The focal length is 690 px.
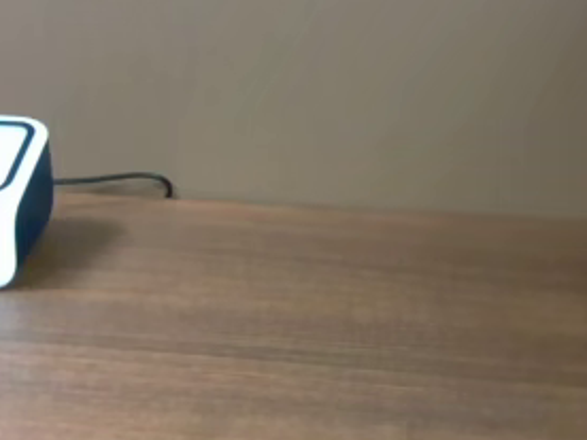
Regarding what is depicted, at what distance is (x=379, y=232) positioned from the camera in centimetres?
59.0

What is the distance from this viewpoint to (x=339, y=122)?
0.61m

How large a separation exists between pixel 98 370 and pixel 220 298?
104mm

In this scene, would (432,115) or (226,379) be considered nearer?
(226,379)

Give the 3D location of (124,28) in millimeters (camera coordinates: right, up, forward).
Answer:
(-140, 160, 585)

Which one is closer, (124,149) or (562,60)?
(562,60)

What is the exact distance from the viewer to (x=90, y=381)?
0.40m

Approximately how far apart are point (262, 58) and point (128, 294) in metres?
0.23

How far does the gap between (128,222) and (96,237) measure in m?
0.04

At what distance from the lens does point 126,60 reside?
1.955 feet

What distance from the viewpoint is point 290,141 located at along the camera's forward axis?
24.33 inches

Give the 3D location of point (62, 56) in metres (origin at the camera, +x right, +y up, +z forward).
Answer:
(-0.195, 0.139, 0.597)

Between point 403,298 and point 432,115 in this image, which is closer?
point 403,298

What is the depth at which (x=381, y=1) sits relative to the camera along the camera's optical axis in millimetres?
563

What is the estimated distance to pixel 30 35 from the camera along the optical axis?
591mm

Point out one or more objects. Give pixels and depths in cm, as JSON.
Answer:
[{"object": "plain beige wall", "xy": [400, 20], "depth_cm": 56.9}]

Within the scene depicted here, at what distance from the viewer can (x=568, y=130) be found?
1.963 feet

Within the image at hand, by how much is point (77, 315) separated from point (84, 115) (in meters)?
0.23
